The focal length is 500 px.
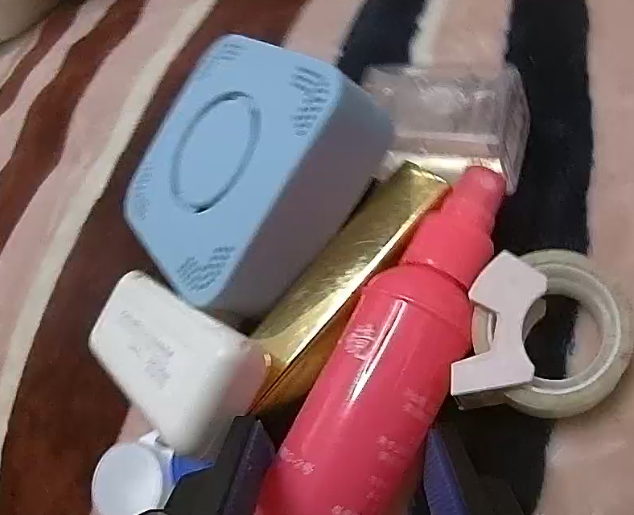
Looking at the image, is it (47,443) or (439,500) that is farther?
(47,443)

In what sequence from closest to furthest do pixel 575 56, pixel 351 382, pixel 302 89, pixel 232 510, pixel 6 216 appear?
pixel 232 510, pixel 351 382, pixel 302 89, pixel 575 56, pixel 6 216

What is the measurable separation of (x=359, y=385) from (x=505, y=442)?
0.041 meters

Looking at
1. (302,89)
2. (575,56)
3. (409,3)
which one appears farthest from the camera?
(409,3)

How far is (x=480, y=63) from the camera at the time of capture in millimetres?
170

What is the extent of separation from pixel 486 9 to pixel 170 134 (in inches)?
5.46

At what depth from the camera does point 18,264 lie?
239 millimetres

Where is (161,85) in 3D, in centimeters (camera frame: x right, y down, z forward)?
(-8.6, -9.6, 25.3)

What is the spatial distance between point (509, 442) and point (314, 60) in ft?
0.375

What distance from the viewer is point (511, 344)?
107 millimetres

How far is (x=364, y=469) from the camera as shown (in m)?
0.103

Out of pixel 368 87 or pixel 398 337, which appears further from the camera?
pixel 368 87

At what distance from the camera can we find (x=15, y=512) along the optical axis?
16.7 cm

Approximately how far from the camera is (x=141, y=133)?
0.238 metres

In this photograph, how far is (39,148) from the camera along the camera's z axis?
293 millimetres

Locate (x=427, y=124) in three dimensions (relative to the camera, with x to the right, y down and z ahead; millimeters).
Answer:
(33, -41, 145)

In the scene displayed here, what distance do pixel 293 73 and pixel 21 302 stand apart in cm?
18.3

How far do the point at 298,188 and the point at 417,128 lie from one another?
45mm

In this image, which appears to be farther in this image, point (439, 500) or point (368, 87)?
point (368, 87)

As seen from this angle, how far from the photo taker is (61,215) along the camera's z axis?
0.239m

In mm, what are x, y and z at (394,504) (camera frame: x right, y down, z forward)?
(19, 62, 113)

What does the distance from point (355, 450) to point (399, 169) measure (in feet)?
0.272

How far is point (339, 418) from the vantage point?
4.25 inches
